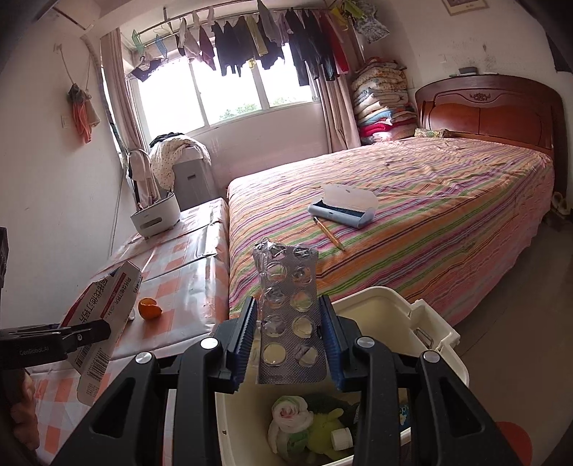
[request] quick check: the point at [196, 320] or the point at [224, 364] closer to cam?
[reply] the point at [224, 364]
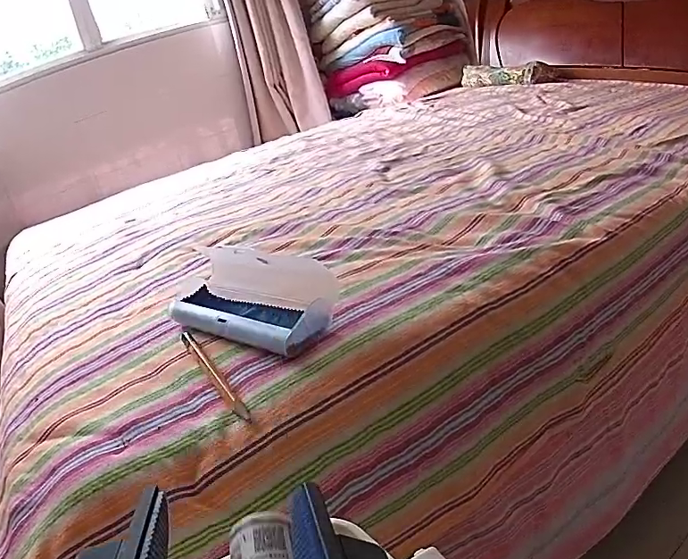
[request] quick check: the point at [668, 453] or the point at [37, 179] closer to cam?
[reply] the point at [668, 453]
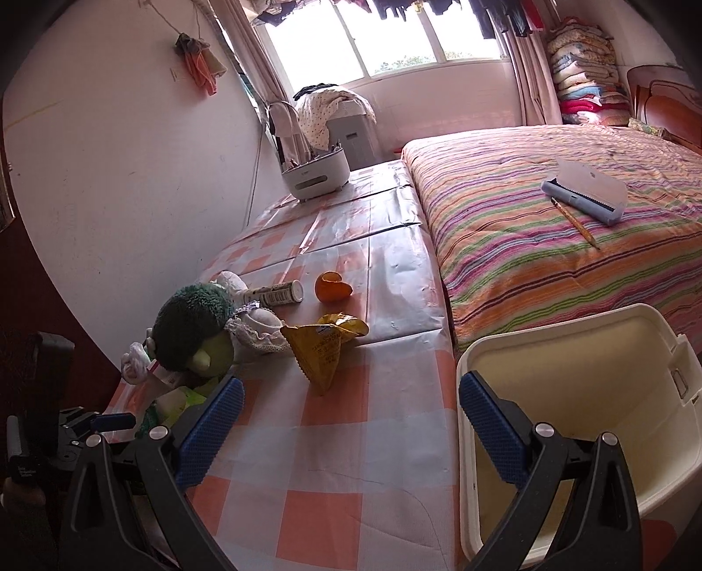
[request] quick check: the point at [401, 468] or the point at [491, 344] closer to cam?
[reply] the point at [401, 468]
